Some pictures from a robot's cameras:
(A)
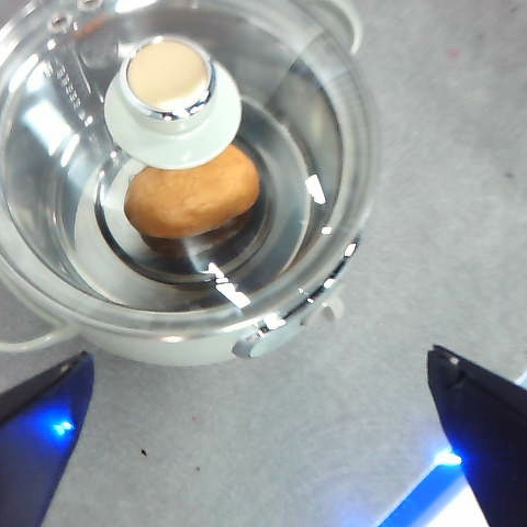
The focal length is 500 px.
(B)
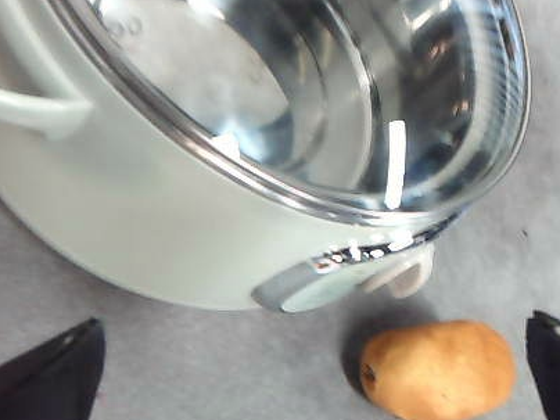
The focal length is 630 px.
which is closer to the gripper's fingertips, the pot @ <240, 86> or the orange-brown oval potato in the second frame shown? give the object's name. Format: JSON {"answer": "orange-brown oval potato"}
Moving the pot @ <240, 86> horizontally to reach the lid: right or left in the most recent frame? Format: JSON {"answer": "right"}
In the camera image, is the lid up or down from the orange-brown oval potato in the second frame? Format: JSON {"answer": "up"}
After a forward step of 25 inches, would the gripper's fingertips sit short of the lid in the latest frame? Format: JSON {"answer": false}
